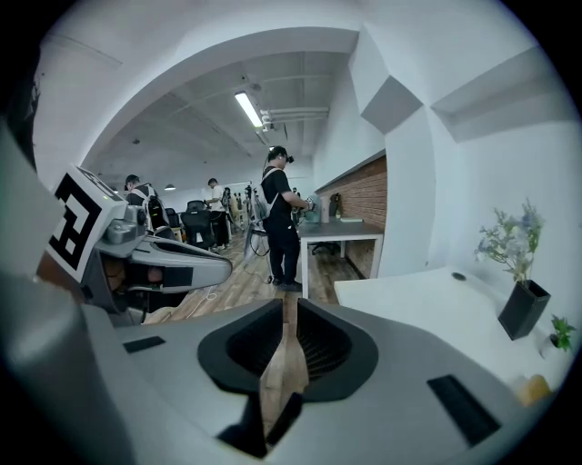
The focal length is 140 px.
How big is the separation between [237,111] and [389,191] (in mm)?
3805

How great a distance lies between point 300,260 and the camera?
96.11 inches

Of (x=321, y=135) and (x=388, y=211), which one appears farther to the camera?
(x=321, y=135)

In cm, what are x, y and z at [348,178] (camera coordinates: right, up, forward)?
(95.9, 84.2, 200.7)

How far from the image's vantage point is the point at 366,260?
1.519m

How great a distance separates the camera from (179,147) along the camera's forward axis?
145.73 inches

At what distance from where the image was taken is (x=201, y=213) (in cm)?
204.6

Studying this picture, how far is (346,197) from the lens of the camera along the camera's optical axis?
7.291 ft

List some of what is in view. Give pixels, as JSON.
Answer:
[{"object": "container", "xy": [535, 389]}]

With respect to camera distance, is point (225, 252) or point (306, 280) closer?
point (306, 280)

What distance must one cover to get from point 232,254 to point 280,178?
227.3 centimetres

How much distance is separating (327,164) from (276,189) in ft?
7.024

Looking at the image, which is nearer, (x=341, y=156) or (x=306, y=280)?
(x=306, y=280)

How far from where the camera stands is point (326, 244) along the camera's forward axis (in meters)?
2.829

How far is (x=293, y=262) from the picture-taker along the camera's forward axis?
1498mm

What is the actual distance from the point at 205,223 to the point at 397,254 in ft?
8.344

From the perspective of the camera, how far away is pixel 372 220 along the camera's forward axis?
1389 mm

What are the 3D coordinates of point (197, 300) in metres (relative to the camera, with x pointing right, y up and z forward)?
(-1.098, -0.837, 1.378)
